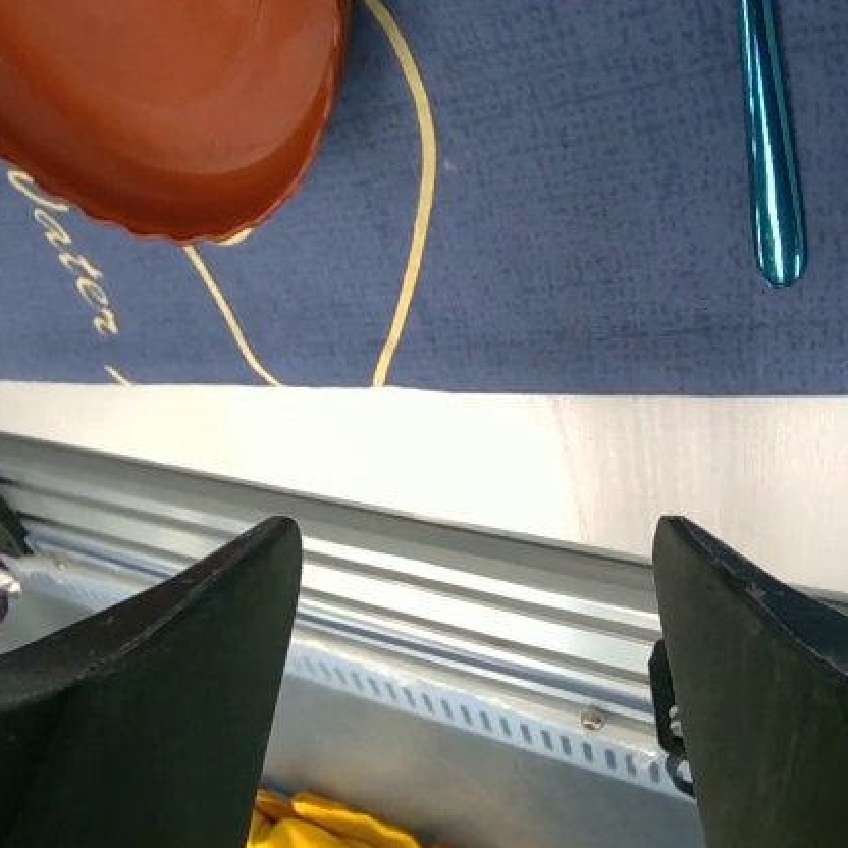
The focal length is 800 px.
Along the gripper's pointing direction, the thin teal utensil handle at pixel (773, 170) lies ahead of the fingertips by 7 cm.
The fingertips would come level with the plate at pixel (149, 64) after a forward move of 14 cm.
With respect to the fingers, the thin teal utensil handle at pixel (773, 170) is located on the right.
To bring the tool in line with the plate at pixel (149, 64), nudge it left.
